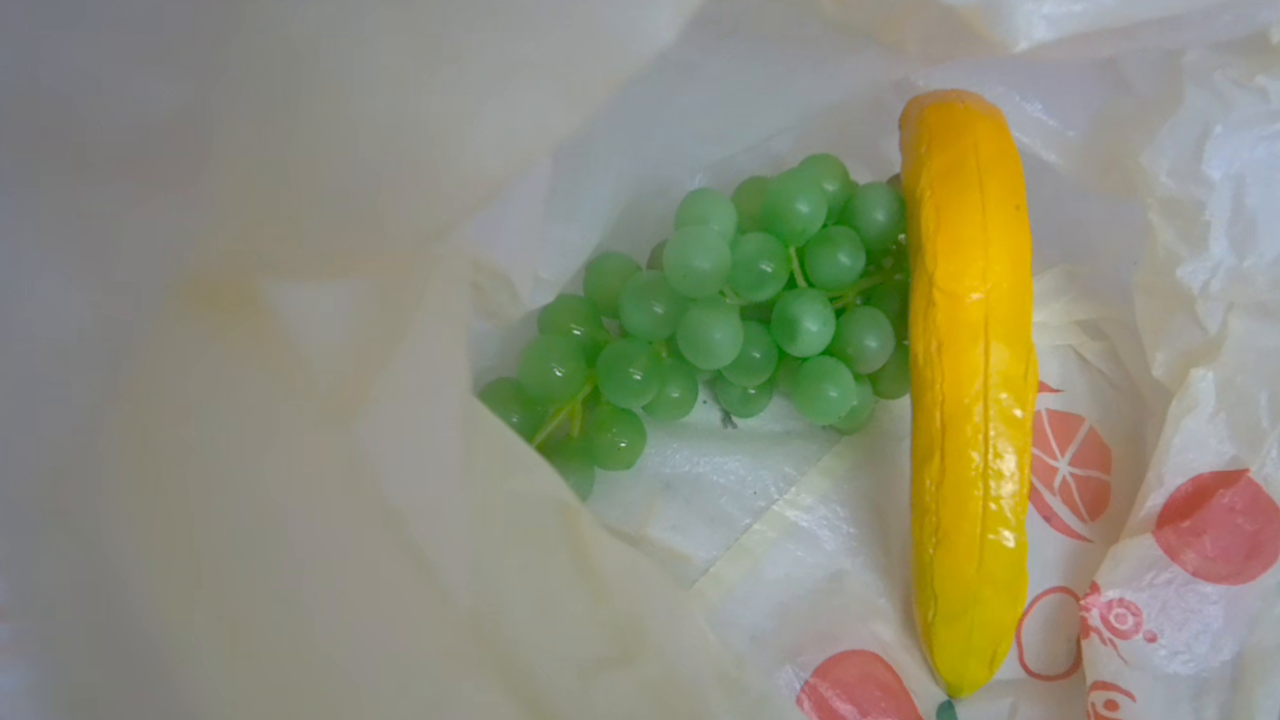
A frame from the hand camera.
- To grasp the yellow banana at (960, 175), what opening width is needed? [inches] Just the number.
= 1.3
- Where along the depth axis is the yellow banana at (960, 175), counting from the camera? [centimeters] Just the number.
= 17.5
